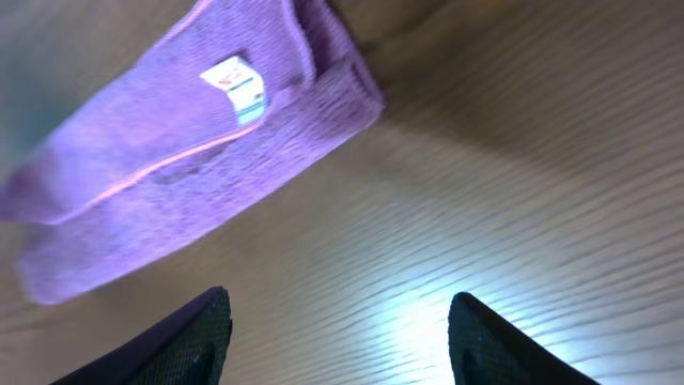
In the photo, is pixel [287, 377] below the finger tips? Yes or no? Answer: yes
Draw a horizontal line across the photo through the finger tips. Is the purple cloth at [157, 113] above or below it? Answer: above
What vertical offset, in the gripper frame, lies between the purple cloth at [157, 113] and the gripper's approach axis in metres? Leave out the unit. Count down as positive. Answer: -0.028
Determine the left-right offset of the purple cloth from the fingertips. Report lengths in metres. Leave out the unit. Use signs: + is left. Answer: 0.108
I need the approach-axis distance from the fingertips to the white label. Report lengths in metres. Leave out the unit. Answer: 0.118
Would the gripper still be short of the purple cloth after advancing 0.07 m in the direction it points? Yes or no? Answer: yes
